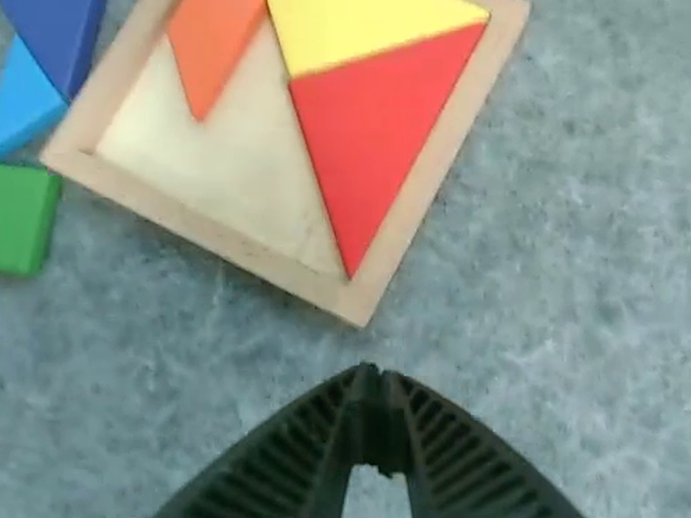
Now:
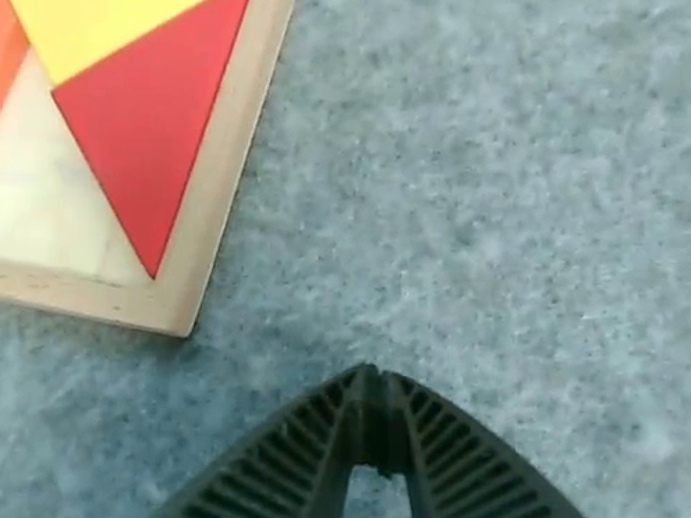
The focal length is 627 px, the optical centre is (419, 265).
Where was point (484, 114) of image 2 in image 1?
[651, 210]
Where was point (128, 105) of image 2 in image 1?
[355, 114]
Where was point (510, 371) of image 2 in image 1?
[616, 430]
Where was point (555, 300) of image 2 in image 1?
[666, 385]
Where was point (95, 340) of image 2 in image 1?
[283, 306]
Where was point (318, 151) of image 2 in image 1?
[502, 198]
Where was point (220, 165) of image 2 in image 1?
[424, 193]
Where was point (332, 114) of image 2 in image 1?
[521, 168]
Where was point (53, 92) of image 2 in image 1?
[289, 81]
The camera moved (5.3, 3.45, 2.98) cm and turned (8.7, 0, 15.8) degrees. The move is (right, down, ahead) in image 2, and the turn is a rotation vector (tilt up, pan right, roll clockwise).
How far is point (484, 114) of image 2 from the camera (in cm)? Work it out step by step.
Match in image 1: (651, 210)
Lens distortion: small
Without the rotation = (651, 210) rotated by (-8.7, 0, -15.8) degrees = (638, 244)
Shift in x = 638 - 484 = 154 px
Pixels from centre = 638 - 419 = 219 px
Depth = (focal length × move right - pixels from centre × move ahead) / shift = (627 × 5.3 - 219 × 2.98) / 154 = (3323.1 - 652.62) / 154 = 2670.48 / 154 = 17.3 cm
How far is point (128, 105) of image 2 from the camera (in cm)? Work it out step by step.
Match in image 1: (355, 114)
Lens distortion: small
Without the rotation = (355, 114) rotated by (-8.7, 0, -15.8) degrees = (331, 233)
Shift in x = 331 - 128 = 203 px
Pixels from centre = 331 - 419 = -88 px
Depth = (focal length × move right - pixels from centre × move ahead) / shift = (627 × 5.3 - (-88) × 2.98) / 203 = (3323.1 - (-262.24)) / 203 = 3585.34 / 203 = 17.7 cm
